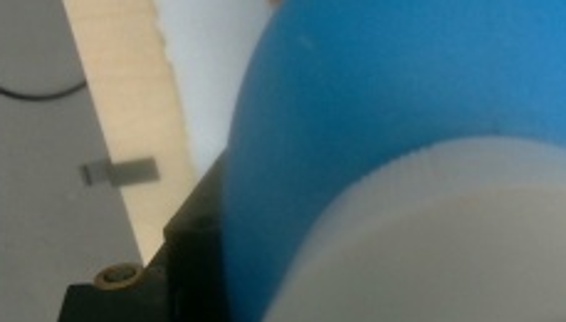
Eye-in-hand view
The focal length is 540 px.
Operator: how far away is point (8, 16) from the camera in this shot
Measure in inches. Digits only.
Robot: 47.1
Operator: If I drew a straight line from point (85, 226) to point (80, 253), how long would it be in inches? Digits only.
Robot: 2.7
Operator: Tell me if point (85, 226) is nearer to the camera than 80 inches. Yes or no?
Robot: Yes.
